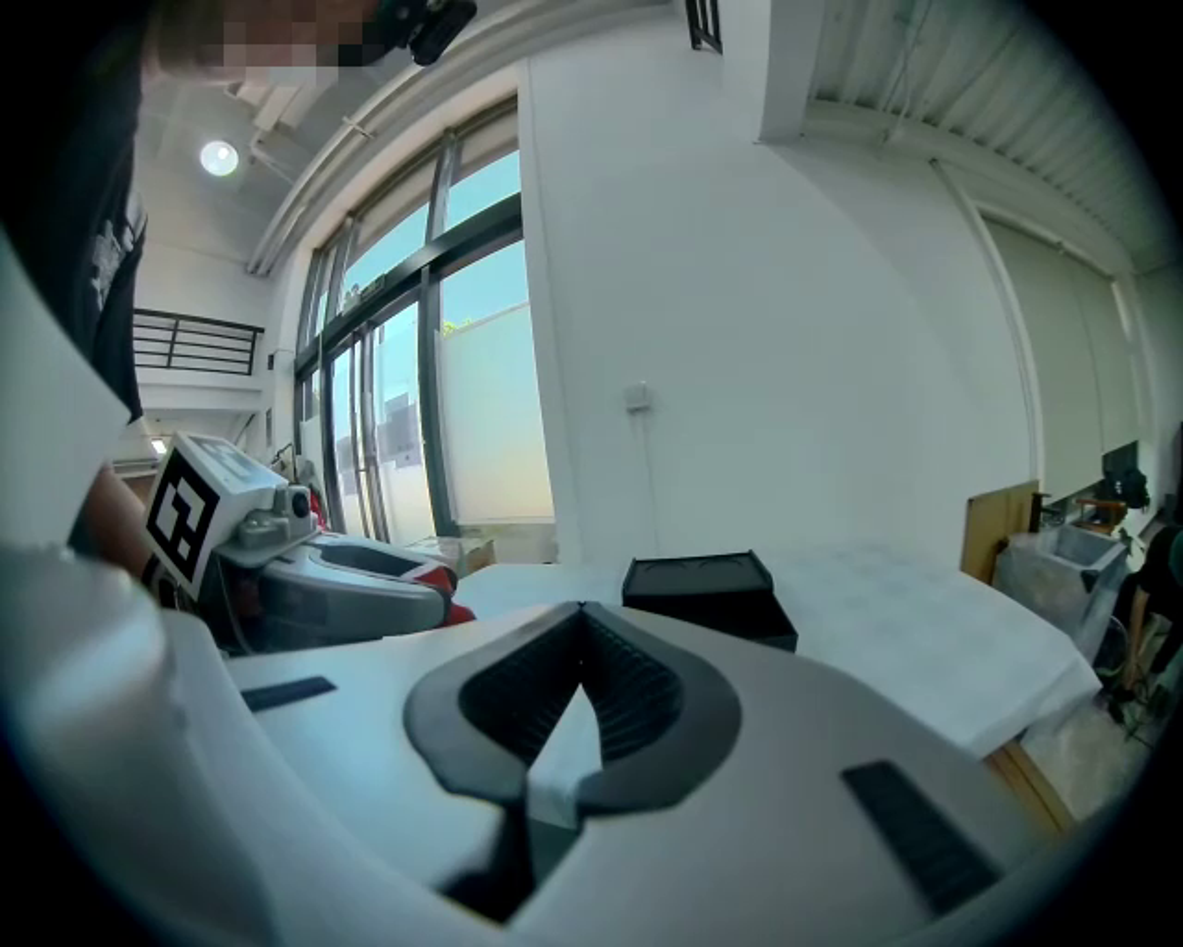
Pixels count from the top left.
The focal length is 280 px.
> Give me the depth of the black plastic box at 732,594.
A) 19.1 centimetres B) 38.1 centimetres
B
